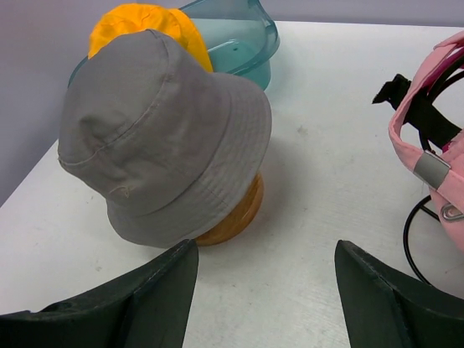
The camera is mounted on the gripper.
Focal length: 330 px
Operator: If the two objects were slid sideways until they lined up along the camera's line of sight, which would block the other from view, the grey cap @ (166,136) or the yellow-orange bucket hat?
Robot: The grey cap
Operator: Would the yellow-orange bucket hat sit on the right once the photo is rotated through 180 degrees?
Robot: Yes
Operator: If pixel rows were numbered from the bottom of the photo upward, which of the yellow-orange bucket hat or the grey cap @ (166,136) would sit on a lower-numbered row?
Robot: The grey cap
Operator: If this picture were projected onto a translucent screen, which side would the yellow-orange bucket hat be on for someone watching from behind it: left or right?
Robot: Right
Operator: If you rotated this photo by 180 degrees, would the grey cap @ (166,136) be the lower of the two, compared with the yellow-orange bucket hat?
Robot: No
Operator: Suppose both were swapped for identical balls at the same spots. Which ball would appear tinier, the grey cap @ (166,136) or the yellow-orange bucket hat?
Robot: The yellow-orange bucket hat
